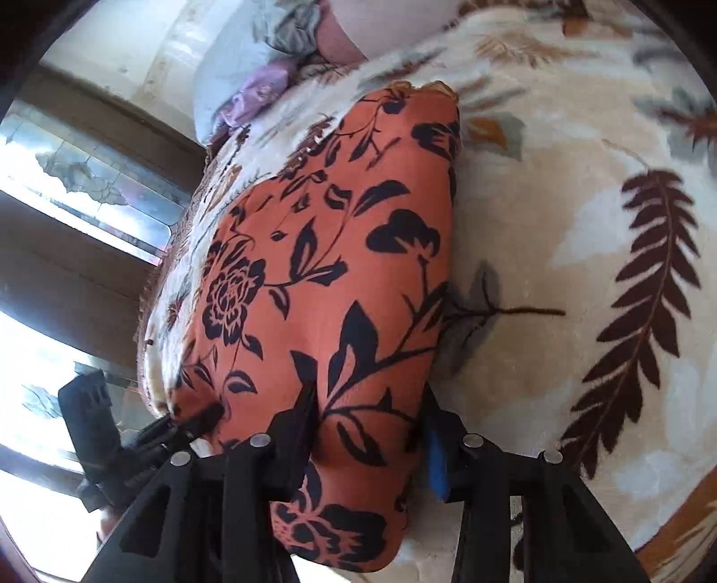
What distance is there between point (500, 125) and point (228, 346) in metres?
0.253

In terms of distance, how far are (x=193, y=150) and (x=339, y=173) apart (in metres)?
1.234

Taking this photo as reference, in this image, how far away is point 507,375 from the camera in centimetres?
10.8

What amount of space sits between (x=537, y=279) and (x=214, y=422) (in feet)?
0.764

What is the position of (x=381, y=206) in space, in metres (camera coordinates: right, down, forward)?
(0.008, -0.047, 0.114)

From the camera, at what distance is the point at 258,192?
222 millimetres

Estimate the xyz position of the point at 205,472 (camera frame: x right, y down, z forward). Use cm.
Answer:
(-4.7, 4.6, 6.2)

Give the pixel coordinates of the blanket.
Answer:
(559,224)

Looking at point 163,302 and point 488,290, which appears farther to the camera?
point 163,302

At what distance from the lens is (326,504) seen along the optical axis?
85mm

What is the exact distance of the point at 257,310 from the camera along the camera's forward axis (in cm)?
15.6

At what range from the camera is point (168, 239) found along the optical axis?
0.903 m

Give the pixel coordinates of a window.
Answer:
(67, 179)

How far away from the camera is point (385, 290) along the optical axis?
0.103m

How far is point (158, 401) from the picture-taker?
0.325 m

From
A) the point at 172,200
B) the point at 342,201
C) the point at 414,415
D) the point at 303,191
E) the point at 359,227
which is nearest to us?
the point at 414,415

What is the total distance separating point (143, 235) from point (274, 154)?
863 millimetres

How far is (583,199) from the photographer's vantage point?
10.6cm

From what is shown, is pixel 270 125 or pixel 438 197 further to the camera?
pixel 270 125
